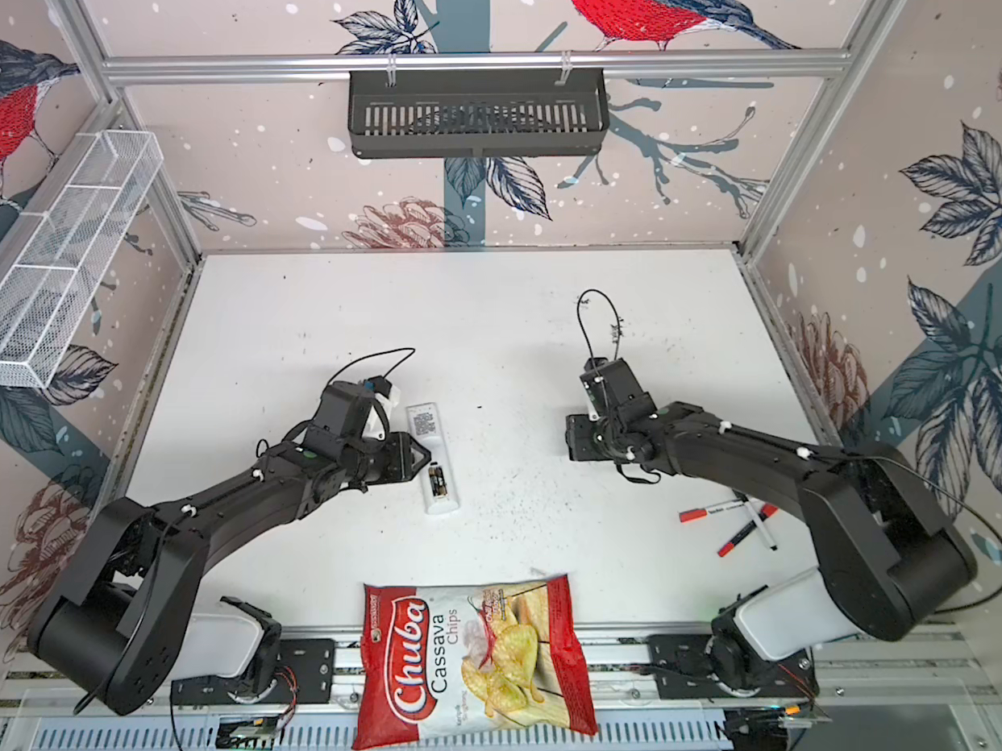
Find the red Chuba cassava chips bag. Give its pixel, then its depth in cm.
(441, 662), 71.1 cm
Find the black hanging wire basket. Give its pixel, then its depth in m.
(486, 112), 1.093 m
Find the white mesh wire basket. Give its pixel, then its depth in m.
(14, 340), 0.719 m
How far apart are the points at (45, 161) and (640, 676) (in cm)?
109.3
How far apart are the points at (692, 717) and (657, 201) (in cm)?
88.0
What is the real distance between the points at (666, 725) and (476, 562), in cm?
29.3
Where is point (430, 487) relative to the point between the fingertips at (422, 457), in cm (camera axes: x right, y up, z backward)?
1.2, -4.7, -0.3
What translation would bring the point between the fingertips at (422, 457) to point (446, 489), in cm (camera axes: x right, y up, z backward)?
3.7, -5.0, -0.4
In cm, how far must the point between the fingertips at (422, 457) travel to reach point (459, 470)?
7.9
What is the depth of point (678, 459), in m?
0.64
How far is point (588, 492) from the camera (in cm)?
90.2
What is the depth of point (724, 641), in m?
0.66
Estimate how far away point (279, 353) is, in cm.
108.7
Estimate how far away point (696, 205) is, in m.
1.21
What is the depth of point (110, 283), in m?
1.03
